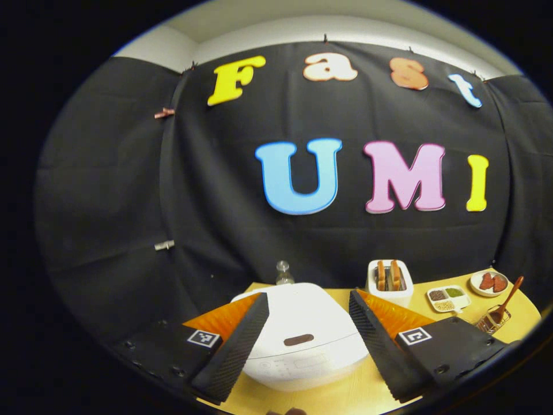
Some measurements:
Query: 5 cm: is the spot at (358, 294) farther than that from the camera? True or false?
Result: True
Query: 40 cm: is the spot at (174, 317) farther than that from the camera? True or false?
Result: True
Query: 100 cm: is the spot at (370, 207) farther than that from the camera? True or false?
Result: False
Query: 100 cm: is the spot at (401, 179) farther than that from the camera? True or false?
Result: False
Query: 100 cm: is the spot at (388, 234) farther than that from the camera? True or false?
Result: False
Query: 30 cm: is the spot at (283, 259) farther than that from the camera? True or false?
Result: True
